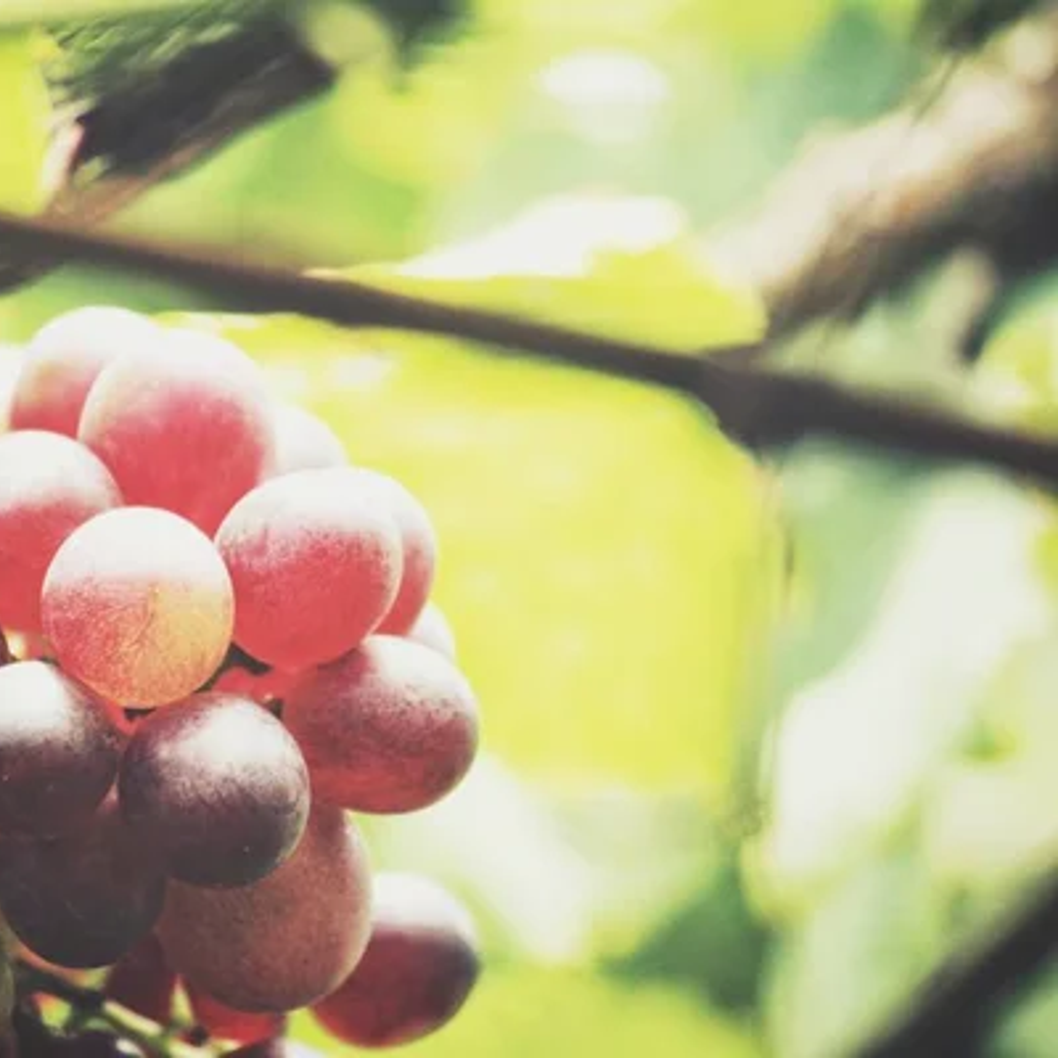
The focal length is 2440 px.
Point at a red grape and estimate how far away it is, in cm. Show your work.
Pixel: (276, 924)
Endpoints: (183, 979), (368, 871)
Size in the image = √((368 − 183)² + (979 − 871)²) = 214 px
True size ≈ 2.3 cm
Distance from the camera = focal length × true size / size in the image = 2440 × 2.3 / 214 = 26.2 cm
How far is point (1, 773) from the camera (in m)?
0.236
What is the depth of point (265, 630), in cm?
25.7
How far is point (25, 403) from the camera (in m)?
0.273
